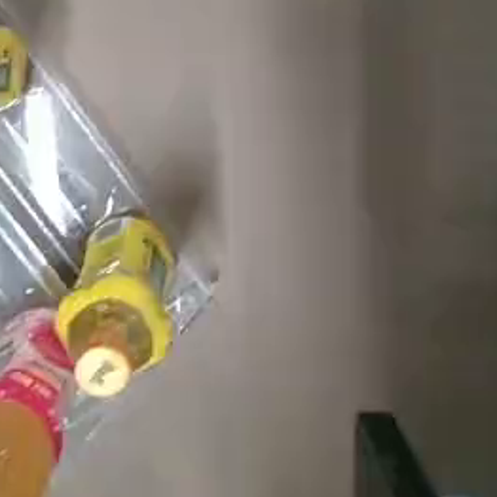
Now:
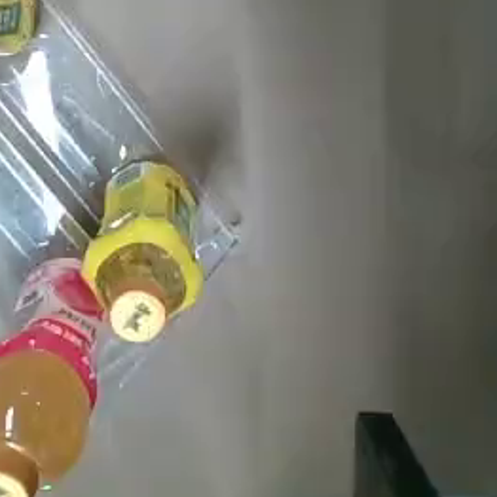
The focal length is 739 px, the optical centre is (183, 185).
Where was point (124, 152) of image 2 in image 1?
[110, 205]
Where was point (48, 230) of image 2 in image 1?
[30, 279]
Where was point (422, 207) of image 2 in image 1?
[395, 269]
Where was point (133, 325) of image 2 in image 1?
[98, 381]
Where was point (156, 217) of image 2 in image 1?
[129, 274]
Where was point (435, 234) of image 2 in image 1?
[408, 296]
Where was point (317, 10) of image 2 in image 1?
[297, 77]
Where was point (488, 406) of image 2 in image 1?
[460, 469]
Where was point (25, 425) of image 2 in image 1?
out of view
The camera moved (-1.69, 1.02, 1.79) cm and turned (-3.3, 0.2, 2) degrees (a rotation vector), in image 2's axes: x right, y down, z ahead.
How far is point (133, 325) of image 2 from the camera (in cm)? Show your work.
In image 1: (98, 381)
Lens distortion: small
Without the rotation = (98, 381) rotated by (3.3, -0.2, -2) degrees = (103, 339)
Parallax in x = 103 - 133 = -30 px
Pixels from centre = 103 - 183 = -80 px
Depth = (focal length * move right - pixels from centre * move ahead) / parallax = (739 * (-1.69) - (-80) * 1.79) / (-30) = (-1248.91 - (-143.2)) / (-30) = -1105.71 / (-30) = 36.9 cm
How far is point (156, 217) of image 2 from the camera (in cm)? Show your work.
In image 1: (129, 274)
Lens distortion: small
Without the rotation = (129, 274) rotated by (3.3, -0.2, -2) degrees = (129, 233)
Parallax in x = 129 - 156 = -27 px
Pixels from centre = 129 - 183 = -54 px
Depth = (focal length * move right - pixels from centre * move ahead) / parallax = (739 * (-1.69) - (-54) * 1.79) / (-27) = (-1248.91 - (-96.66)) / (-27) = -1152.25 / (-27) = 42.7 cm
